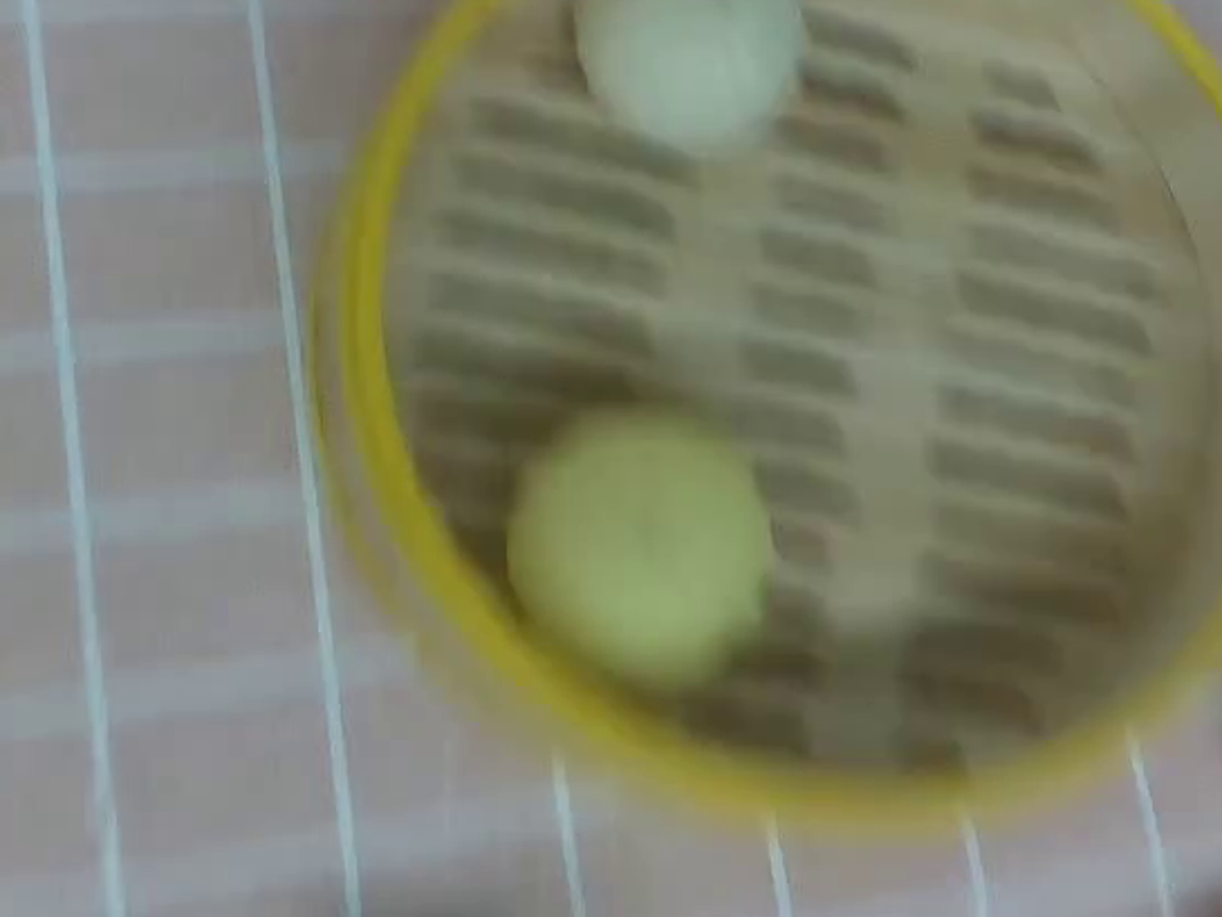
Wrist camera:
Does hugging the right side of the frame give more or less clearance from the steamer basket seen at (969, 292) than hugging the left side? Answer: less
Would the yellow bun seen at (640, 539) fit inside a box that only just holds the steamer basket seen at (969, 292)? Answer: yes
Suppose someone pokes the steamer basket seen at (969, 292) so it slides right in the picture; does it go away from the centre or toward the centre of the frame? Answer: away from the centre
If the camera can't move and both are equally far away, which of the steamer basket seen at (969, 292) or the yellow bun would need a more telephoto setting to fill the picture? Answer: the yellow bun
